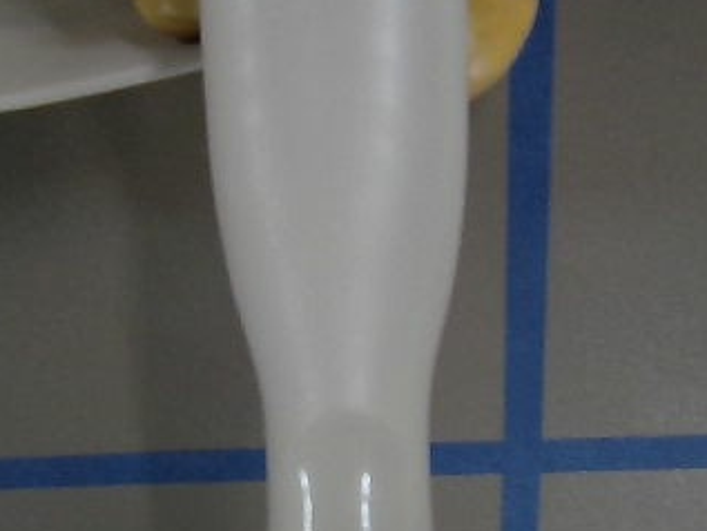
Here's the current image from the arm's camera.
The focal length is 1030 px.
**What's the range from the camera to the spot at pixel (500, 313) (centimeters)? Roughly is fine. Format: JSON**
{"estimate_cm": 26}

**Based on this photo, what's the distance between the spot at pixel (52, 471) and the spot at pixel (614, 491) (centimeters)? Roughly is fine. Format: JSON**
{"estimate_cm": 15}

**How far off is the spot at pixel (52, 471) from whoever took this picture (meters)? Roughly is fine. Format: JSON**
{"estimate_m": 0.28}

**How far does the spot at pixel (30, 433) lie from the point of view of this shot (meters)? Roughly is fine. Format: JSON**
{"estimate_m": 0.27}

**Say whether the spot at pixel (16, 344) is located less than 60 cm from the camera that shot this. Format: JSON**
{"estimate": true}

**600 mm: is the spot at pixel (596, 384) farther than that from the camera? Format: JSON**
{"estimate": false}

